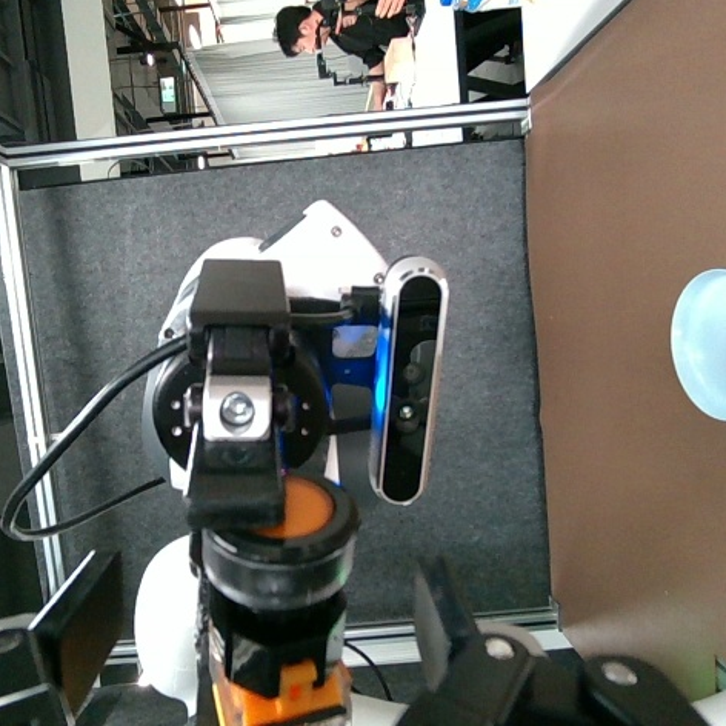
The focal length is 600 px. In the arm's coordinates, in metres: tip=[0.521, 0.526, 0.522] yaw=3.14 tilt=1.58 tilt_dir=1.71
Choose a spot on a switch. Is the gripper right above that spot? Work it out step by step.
Switch: at (308, 509)
Spot straight below the gripper: (272, 576)
Offset right in the picture ≈ -0.024 m (measured parallel to the ground, though from here the point appears right of the landing spot)
Offset up in the picture ≈ 0.009 m
Picture right, in the arm's axes = (cos(yaw), sin(yaw)) = (cos(3.14), sin(3.14)) = (-1.000, 0.002)
Picture up, in the arm's axes = (-sin(yaw), cos(yaw)) = (-0.002, -1.000)
Move = offset right * picture right + offset up * picture up = -0.024 * (-1.000, 0.002) + 0.009 * (-0.002, -1.000) = (0.024, -0.009) m
Target = tip + move = (0.521, 0.526) + (0.024, -0.009) = (0.545, 0.517) m
Distance to move = sqrt(0.024^2 + (-0.009)^2) = 0.026 m
Lined up (within 0.02 m)? 0.026 >= 0.02, so no
